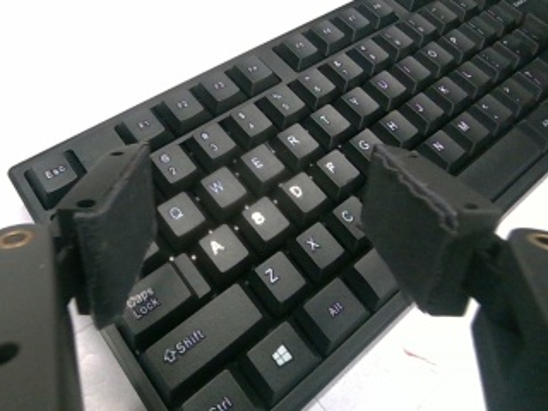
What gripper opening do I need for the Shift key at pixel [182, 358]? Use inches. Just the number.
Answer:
0.7
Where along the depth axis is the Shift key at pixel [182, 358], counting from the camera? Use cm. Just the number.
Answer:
11.2
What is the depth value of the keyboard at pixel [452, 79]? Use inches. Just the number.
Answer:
7.0
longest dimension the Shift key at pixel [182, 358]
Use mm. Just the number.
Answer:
38
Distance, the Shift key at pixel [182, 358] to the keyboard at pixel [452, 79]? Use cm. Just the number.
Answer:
17.5
